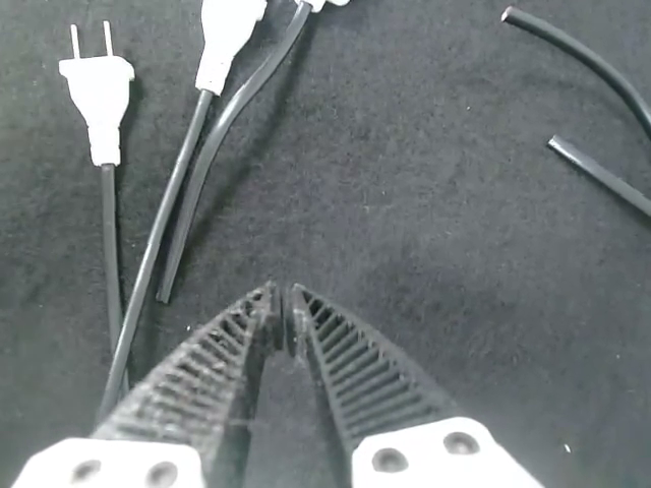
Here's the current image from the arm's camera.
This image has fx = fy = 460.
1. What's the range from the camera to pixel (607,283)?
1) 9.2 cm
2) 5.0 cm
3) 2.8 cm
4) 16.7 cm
4)
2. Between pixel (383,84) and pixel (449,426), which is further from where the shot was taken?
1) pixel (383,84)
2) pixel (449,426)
1)
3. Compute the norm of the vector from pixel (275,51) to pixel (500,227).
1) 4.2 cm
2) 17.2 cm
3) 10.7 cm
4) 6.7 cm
3)
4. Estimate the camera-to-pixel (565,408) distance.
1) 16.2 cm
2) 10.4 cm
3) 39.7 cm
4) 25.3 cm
1)
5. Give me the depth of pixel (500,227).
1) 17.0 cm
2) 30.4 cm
1)
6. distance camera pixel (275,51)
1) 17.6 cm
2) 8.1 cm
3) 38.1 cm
1)
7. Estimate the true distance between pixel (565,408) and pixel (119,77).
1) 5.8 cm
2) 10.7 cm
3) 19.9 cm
3)
